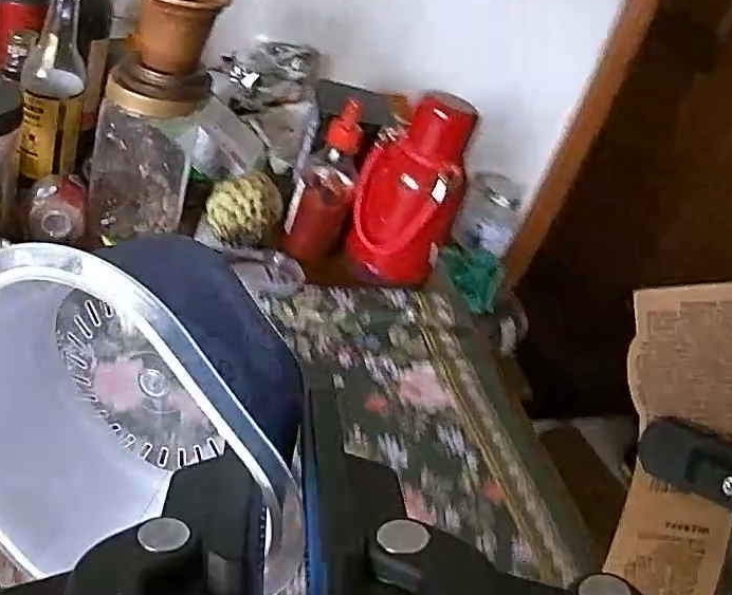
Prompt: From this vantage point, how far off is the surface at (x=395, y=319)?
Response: 0.639 m

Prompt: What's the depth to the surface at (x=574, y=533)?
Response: 0.496 m

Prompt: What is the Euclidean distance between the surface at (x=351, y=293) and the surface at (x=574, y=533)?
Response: 0.309 m

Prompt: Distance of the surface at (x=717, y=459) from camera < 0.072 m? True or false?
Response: False

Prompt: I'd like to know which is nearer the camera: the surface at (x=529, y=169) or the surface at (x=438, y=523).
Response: The surface at (x=438, y=523)

